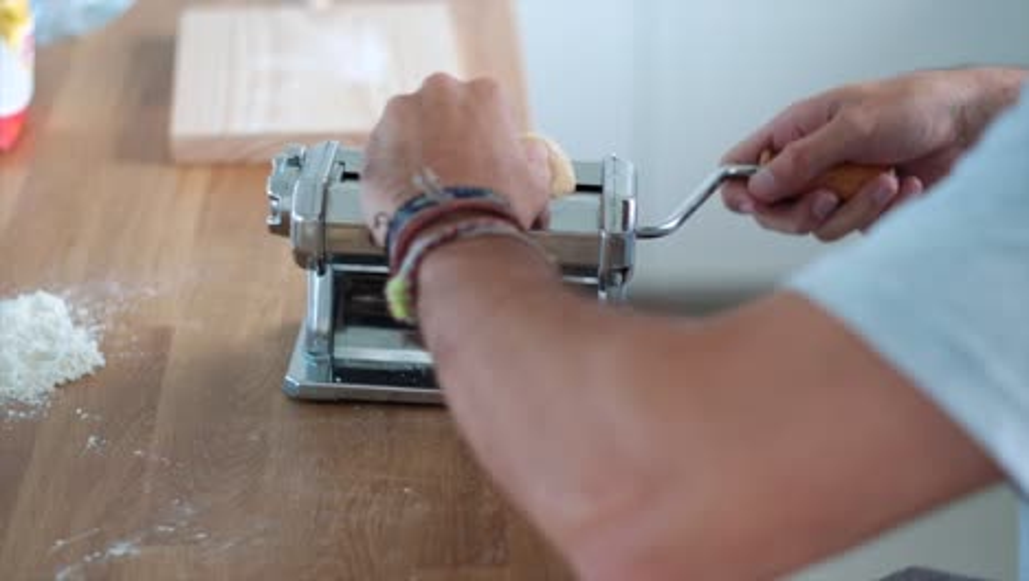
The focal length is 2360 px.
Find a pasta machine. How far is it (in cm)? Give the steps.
Location: (361, 269)
Endpoints: (308, 296), (753, 172)
Size in the image = sqrt((753 - 308)**2 + (296 - 172)**2) = 462 px
Physical size ~ 27.0 cm
Depth = focal length * physical size / size in the image = 2360 * 27.0 / 462 = 137.9 cm
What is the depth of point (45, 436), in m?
1.38
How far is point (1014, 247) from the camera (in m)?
1.04
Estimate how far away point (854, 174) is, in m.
1.41
